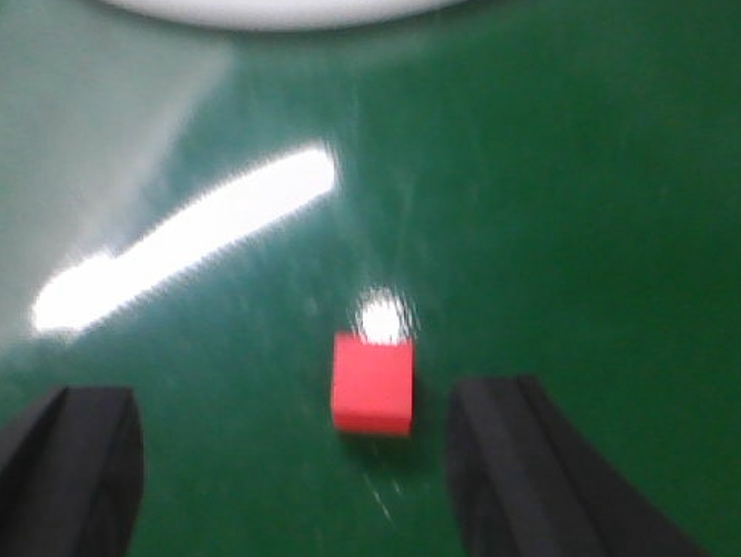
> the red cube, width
34 mm.
